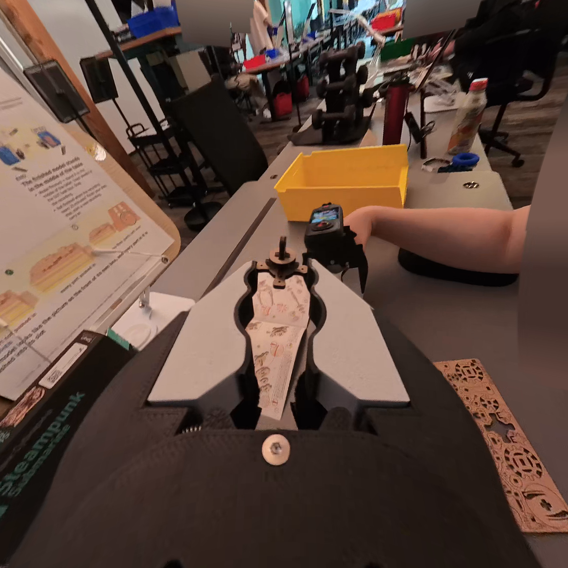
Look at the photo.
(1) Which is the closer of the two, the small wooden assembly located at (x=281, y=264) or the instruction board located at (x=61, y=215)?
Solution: small wooden assembly
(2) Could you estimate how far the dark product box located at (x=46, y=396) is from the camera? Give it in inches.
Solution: 8.8
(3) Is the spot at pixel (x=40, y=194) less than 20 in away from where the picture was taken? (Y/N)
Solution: Y
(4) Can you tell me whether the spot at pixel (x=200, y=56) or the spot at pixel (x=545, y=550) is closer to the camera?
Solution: spot at pixel (x=545, y=550)
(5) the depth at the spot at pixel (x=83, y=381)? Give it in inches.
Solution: 9.8
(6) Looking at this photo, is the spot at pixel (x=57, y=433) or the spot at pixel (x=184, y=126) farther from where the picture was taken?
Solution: spot at pixel (x=184, y=126)
